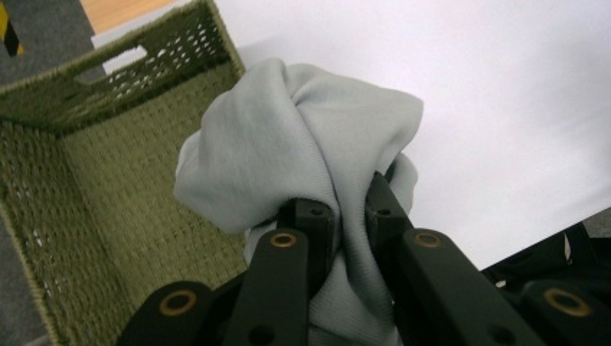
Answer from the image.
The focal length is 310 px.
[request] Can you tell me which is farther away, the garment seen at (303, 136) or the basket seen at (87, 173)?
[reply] The basket
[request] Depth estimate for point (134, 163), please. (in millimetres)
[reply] 400 mm
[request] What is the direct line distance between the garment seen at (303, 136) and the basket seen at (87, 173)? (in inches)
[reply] 16 in
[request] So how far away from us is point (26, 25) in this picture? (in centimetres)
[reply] 103 cm
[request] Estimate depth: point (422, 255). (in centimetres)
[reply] 7 cm
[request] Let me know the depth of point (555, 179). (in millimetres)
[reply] 417 mm
